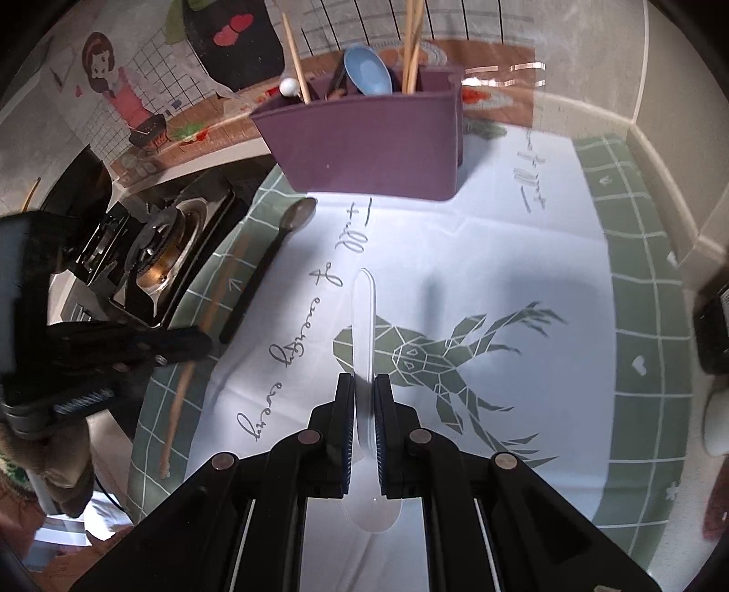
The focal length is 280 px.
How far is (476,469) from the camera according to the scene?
67mm

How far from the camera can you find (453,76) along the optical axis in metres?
0.154

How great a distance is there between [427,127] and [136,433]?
1.221 feet

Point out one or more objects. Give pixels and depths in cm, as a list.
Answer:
- tablecloth (525,273): 18.3 cm
- black-handled spoon (258,275): 24.2 cm
- utensil holder (365,145): 20.2 cm

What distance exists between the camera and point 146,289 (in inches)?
11.48

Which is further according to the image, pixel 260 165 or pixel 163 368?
pixel 260 165

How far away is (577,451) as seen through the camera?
119 millimetres

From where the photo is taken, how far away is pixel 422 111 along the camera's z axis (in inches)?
6.14

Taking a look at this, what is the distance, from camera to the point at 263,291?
0.774 ft

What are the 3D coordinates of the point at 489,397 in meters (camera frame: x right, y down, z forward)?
(0.078, 0.054, 0.155)

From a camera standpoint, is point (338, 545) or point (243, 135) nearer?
point (338, 545)

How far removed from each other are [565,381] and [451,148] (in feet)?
0.612

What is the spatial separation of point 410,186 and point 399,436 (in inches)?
8.30

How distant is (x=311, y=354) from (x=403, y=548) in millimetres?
149

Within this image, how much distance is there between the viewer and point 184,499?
0.158ft

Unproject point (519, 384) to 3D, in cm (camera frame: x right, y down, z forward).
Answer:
(9.8, 4.7, 15.3)

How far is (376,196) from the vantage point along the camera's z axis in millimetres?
252

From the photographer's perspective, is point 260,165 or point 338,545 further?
point 260,165
